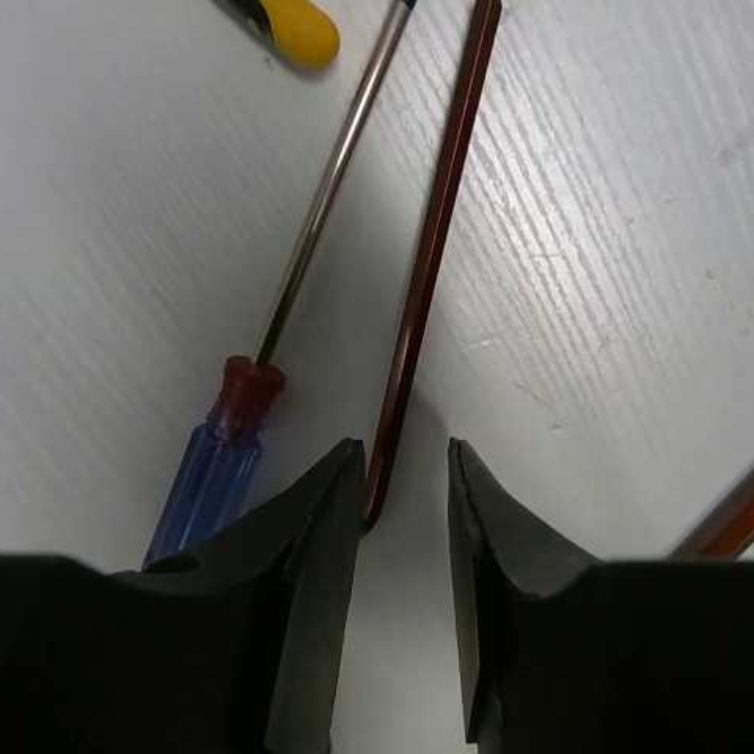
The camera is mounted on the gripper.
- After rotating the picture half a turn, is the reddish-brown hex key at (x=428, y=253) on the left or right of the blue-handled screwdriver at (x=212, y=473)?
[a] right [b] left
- b
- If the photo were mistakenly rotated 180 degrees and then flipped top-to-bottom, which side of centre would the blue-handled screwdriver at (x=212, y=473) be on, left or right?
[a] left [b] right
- b
